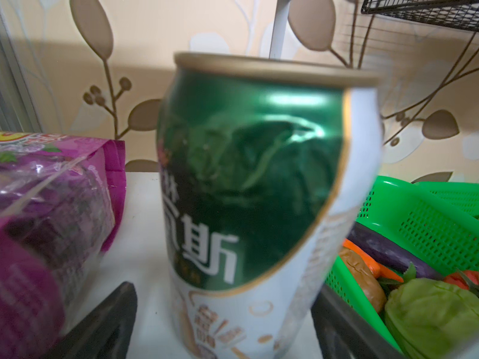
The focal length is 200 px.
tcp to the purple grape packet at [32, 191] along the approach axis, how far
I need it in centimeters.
0.9 cm.

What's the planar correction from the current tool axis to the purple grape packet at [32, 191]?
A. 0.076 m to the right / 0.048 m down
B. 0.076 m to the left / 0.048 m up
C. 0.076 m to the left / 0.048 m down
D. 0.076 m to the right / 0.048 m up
B

